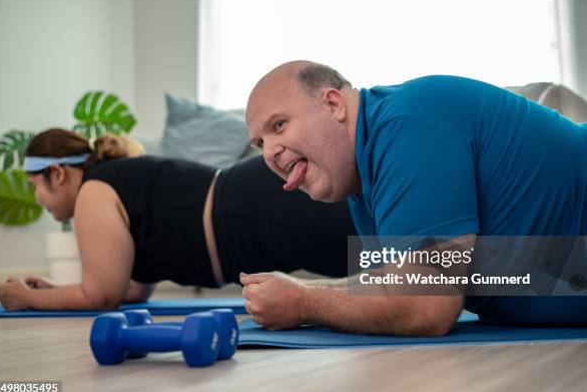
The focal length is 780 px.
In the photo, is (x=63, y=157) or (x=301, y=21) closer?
(x=63, y=157)

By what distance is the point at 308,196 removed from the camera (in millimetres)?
2098

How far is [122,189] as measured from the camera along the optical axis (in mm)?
2394

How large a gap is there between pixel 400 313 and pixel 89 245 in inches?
48.9

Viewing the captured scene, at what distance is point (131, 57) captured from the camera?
5657mm

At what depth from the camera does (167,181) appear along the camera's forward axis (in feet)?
7.97

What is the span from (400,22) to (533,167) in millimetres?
3762

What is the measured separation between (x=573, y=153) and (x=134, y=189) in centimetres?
140

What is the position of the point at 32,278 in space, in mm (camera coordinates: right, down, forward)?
(-928, 292, 2785)

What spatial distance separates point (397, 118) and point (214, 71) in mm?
4186

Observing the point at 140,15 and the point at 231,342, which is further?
the point at 140,15

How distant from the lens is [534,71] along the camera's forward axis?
15.3ft

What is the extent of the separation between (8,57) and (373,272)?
376cm

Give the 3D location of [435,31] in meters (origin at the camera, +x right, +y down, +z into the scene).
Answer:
(0.89, -1.03, 4.92)

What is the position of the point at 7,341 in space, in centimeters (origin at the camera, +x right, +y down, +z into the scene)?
(-65, 33, 177)

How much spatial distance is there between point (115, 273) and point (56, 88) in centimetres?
289

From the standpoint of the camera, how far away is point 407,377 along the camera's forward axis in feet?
3.35

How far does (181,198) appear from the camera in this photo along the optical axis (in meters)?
2.38

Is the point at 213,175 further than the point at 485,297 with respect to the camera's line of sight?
Yes

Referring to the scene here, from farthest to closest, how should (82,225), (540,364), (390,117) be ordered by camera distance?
(82,225), (390,117), (540,364)

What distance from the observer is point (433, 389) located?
3.05ft

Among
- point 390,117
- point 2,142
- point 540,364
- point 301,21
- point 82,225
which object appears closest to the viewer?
point 540,364

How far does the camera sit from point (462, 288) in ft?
4.38
